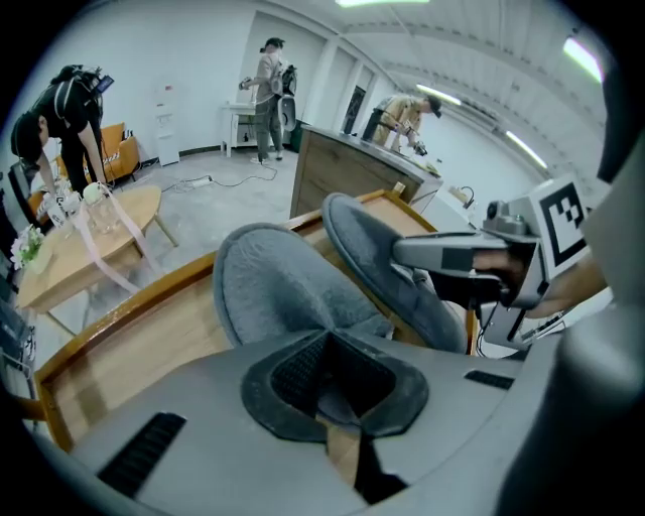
Q1. closer to camera: the surface at 463,200 or the surface at 184,263?
A1. The surface at 184,263.

Q2. What's the z-distance of the surface at 239,339 from the camera? A rough figure will do.
A2. 10 cm.

Q3. Does the gap between the lens and the surface at 398,223 exceed 60 cm? Answer yes or no.
A3. No.

